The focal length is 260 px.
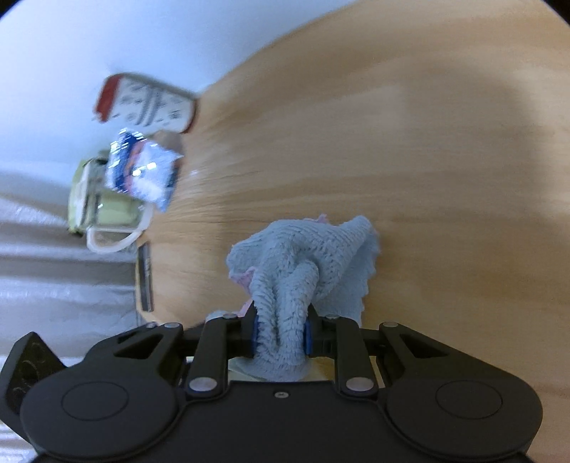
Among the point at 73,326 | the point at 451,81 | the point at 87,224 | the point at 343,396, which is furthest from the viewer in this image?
the point at 73,326

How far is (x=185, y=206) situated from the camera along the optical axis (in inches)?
16.53

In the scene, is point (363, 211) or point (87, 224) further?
point (87, 224)

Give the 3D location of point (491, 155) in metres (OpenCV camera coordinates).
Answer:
(0.133, -0.055, 0.118)

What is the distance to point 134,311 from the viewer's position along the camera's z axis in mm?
1104

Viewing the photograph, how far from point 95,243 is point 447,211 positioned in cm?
65.4

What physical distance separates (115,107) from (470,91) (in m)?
0.442

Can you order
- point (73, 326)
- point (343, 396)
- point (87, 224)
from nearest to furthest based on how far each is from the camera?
point (343, 396), point (87, 224), point (73, 326)

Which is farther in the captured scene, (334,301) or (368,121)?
(368,121)

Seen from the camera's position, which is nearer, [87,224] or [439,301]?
[439,301]

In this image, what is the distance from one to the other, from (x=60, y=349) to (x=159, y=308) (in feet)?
2.706

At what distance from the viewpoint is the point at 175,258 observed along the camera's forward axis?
0.440 metres

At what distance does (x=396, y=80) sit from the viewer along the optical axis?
0.164m

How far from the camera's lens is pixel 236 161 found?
1.035ft

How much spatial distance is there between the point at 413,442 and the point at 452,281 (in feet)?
0.438

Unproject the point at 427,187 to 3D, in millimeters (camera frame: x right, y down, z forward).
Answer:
(99, -37, 153)

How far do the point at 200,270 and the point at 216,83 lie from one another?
30.4 centimetres

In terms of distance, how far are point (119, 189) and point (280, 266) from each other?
474mm

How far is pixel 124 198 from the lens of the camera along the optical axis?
0.518 metres

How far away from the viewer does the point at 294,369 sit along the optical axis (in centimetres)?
10.1

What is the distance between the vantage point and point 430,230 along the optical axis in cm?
15.2

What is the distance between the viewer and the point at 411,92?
15.7 centimetres

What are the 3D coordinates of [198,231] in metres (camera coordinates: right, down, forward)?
(-0.114, -0.018, 0.377)
